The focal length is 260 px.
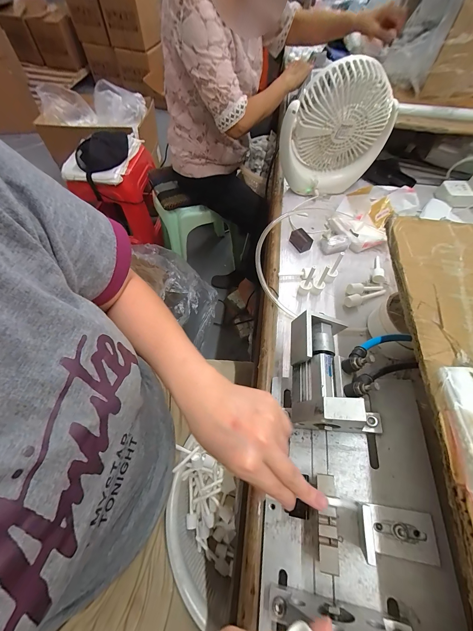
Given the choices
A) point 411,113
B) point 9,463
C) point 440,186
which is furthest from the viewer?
point 440,186

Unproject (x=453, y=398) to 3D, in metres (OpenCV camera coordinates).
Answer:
(0.166, 0.063, 0.198)

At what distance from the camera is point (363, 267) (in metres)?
0.473

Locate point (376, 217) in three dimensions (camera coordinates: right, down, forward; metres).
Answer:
(0.267, -0.188, 0.494)

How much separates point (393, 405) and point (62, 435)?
1.044 ft

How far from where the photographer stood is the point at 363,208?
19.48 inches

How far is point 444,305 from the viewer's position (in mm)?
258

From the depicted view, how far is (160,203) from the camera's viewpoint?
3.180 feet

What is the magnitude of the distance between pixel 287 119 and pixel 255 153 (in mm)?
530

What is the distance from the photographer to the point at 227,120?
64.2 cm

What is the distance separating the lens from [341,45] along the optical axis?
80.0 centimetres

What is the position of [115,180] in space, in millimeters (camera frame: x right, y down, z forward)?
(-468, -525, 1002)

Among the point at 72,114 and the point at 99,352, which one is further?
the point at 72,114

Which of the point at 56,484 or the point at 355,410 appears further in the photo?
the point at 355,410

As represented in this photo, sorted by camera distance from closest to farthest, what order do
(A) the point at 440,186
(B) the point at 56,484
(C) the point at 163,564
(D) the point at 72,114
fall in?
(B) the point at 56,484 < (C) the point at 163,564 < (A) the point at 440,186 < (D) the point at 72,114

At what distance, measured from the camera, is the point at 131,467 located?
26.4cm

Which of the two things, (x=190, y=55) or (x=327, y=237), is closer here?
(x=327, y=237)

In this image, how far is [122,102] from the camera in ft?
4.047

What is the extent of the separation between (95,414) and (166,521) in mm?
324

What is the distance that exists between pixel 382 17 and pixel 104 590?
1220mm

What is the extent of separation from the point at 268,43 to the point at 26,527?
1.204 meters

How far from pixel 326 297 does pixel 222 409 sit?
294mm

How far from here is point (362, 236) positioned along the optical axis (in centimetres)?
46.1
